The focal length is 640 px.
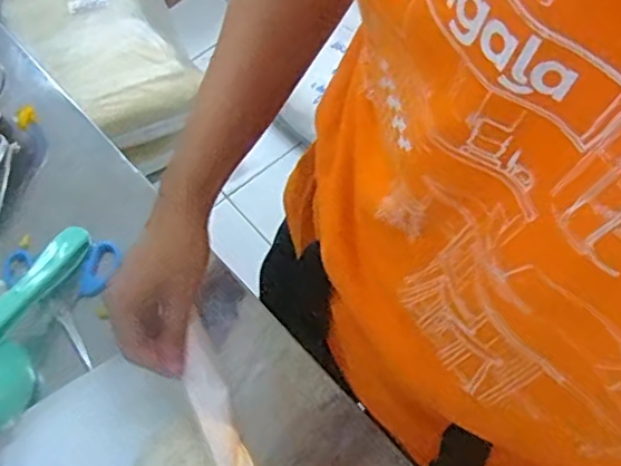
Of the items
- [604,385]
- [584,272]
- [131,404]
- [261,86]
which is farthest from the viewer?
[131,404]

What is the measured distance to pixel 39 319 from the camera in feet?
1.841

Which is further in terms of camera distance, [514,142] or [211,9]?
[211,9]

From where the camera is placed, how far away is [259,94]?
0.472 m

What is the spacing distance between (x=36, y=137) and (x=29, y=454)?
1.100ft

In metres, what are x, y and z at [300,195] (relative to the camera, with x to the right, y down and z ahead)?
(-0.010, -0.032, 0.544)

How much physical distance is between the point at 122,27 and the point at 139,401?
3.790 ft

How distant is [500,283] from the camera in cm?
25.2

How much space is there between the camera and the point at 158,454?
478 mm

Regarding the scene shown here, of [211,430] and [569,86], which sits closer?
[569,86]

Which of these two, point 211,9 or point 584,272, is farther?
point 211,9

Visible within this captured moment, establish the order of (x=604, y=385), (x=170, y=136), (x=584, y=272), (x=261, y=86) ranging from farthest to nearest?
(x=170, y=136), (x=261, y=86), (x=604, y=385), (x=584, y=272)

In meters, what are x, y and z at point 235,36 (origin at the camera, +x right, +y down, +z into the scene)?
(-0.054, -0.140, 0.453)

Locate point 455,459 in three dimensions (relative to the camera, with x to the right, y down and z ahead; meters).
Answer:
(0.096, 0.152, 0.447)

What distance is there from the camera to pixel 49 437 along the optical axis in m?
0.520

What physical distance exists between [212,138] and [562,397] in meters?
0.294

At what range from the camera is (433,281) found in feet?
0.998

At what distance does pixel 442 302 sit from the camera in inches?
11.67

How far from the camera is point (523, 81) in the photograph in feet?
0.654

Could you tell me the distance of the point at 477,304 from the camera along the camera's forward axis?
0.894ft

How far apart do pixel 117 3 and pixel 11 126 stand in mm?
1020

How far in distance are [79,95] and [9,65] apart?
2.393ft

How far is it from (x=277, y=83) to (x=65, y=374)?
319mm
